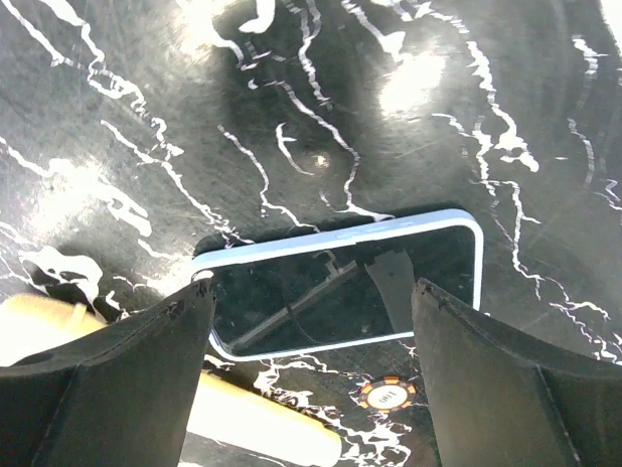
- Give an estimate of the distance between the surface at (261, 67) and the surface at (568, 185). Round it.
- 0.15 metres
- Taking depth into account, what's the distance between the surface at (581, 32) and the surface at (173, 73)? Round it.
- 0.16 metres
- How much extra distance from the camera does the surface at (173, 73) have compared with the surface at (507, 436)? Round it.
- 0.08 metres
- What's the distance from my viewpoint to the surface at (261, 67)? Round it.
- 0.16 metres
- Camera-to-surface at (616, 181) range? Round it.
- 0.19 metres
